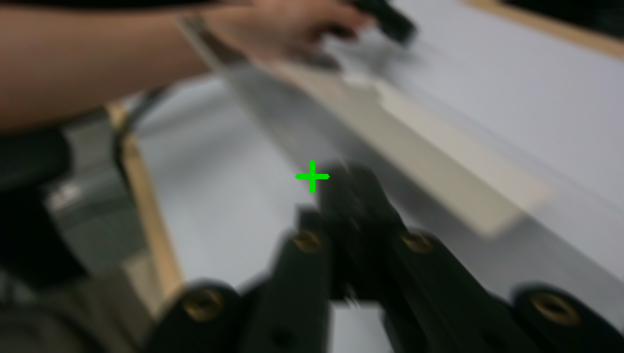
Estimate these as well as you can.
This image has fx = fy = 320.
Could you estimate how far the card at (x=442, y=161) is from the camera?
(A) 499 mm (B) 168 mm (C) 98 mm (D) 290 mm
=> D
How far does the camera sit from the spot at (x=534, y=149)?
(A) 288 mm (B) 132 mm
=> A
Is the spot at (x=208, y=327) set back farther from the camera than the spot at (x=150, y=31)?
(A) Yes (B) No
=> B
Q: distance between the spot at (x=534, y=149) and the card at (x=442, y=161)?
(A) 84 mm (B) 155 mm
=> A
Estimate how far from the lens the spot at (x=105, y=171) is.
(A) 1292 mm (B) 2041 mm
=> A
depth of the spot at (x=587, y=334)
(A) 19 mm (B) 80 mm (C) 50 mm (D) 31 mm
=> C
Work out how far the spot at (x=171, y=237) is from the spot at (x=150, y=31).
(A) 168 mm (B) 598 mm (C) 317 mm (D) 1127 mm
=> A
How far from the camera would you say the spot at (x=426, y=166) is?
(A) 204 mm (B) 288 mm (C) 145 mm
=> B
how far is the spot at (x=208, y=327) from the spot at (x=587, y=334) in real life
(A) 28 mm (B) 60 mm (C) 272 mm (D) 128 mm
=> B
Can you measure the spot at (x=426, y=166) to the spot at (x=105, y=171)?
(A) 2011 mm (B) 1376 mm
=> B
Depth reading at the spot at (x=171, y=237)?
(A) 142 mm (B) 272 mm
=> B
